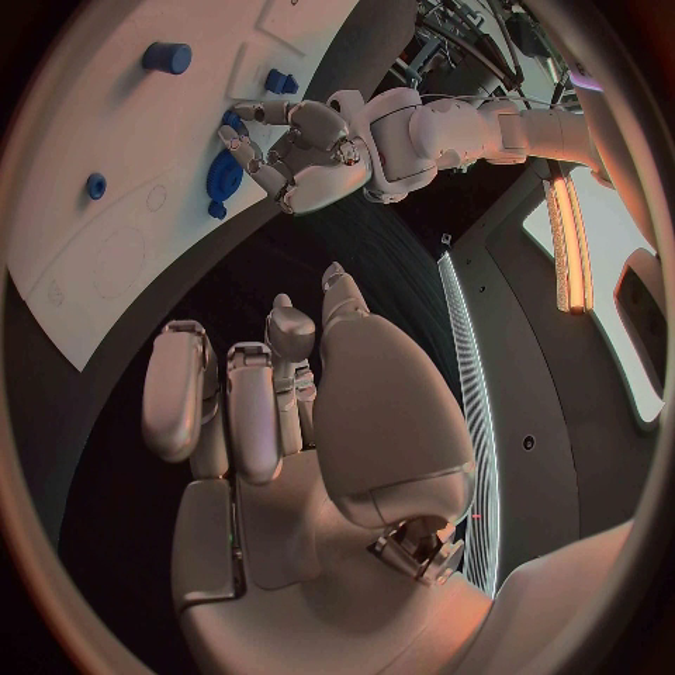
<question>Checking: how far is the surface at (400, 296) from my camera right now, in cm?</question>
<answer>About 144.1 cm</answer>
<question>need distance the surface at (213, 165) to the surface at (177, 245)
Use cm.</question>
<answer>About 9.2 cm</answer>
<question>the depth at the surface at (168, 243), in cm?</question>
<answer>About 16.6 cm</answer>
<question>Can you tell how far the surface at (177, 245) is from the camera, in cm?</question>
<answer>About 18.5 cm</answer>
